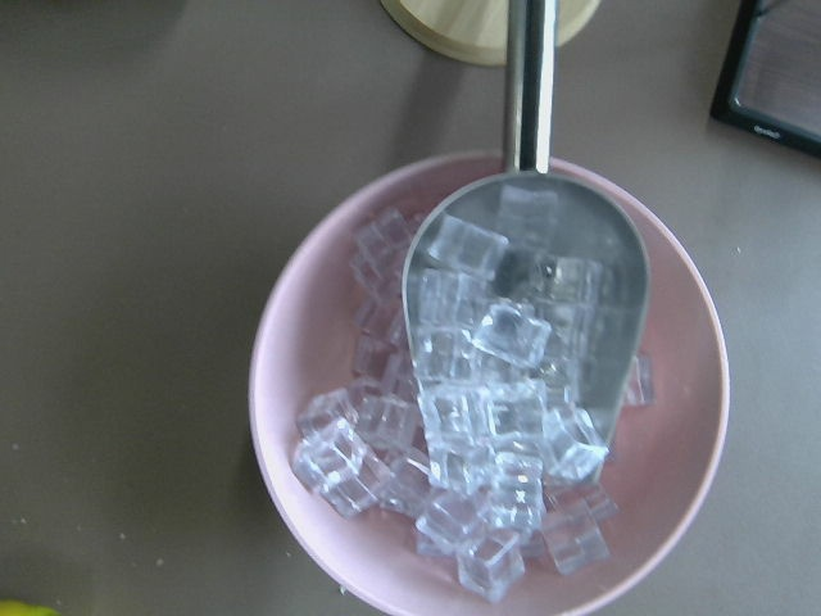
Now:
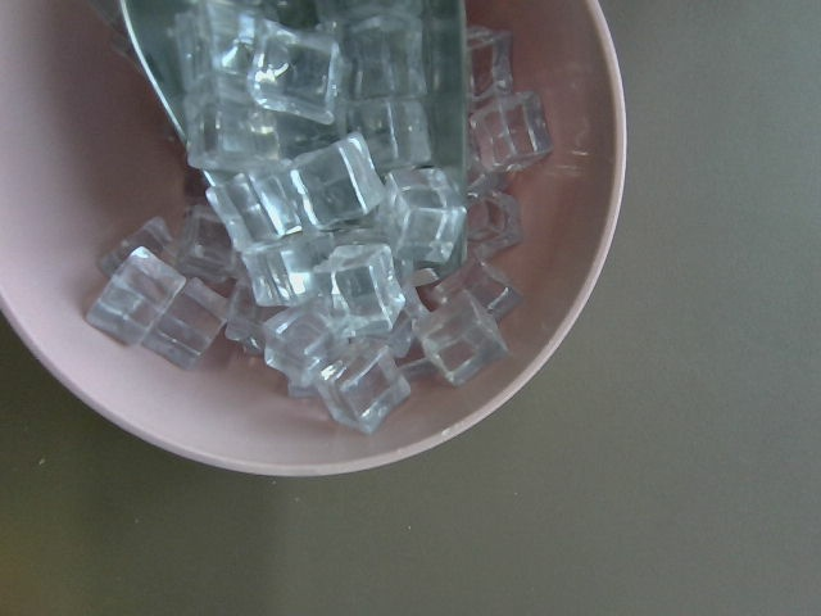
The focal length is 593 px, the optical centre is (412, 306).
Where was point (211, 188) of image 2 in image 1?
[420, 393]
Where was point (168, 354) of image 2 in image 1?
[337, 504]
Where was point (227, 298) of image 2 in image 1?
[389, 466]
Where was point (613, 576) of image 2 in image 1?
out of view
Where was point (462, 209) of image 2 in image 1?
[605, 449]
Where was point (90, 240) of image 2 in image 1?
[294, 399]
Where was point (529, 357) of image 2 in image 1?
[631, 567]
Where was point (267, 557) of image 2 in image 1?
out of view
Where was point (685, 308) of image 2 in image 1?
[712, 527]
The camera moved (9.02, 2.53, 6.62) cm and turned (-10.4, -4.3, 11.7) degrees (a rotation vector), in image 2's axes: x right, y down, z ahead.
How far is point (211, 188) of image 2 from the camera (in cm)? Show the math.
Same point in image 1: (420, 393)
Lens distortion: small
Corrected for the turn = (420, 393) rotated by (10.4, 4.3, -11.7) degrees = (471, 278)
Disparity in x = 471 - 211 = 260 px
Pixels from centre = 471 - 412 = 59 px
Depth = (focal length × move right - pixels from centre × move ahead) / disparity = (593 × 9.02 - 59 × 6.62) / 260 = (5348.86 - 390.58) / 260 = 4958.28 / 260 = 19.1 cm
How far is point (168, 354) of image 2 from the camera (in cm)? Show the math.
Same point in image 1: (337, 504)
Lens distortion: small
Corrected for the turn = (337, 504) rotated by (10.4, 4.3, -11.7) degrees = (413, 396)
Disparity in x = 413 - 168 = 245 px
Pixels from centre = 413 - 412 = 1 px
Depth = (focal length × move right - pixels from centre × move ahead) / disparity = (593 × 9.02 - 1 × 6.62) / 245 = (5348.86 - 6.62) / 245 = 5342.24 / 245 = 21.8 cm
